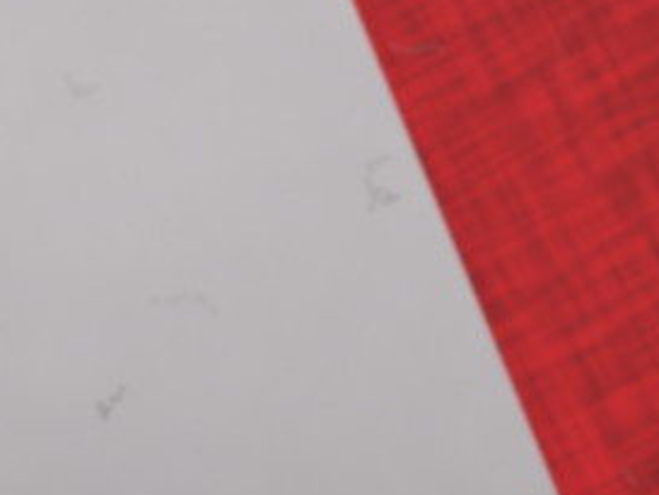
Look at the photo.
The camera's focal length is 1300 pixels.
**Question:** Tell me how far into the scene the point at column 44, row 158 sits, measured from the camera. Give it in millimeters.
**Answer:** 142mm

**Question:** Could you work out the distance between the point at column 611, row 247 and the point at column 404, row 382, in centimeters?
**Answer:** 2.9cm

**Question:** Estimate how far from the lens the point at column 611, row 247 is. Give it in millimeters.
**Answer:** 154mm

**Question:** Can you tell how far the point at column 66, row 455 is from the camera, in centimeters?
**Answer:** 14.8cm

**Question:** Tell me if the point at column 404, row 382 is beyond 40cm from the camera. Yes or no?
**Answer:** no

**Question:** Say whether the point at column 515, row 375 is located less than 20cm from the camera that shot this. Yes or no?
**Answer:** yes

